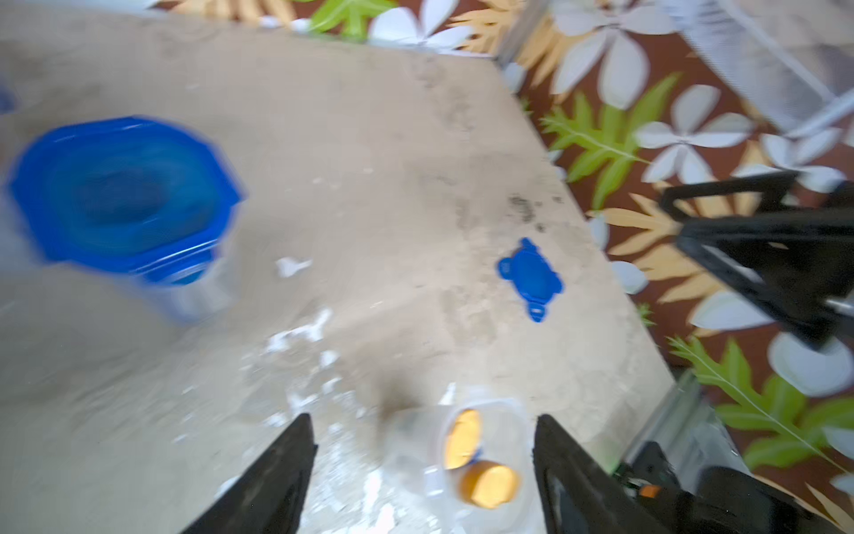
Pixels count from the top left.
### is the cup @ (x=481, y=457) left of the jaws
No.

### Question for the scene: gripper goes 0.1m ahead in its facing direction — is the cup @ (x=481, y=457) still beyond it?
No.

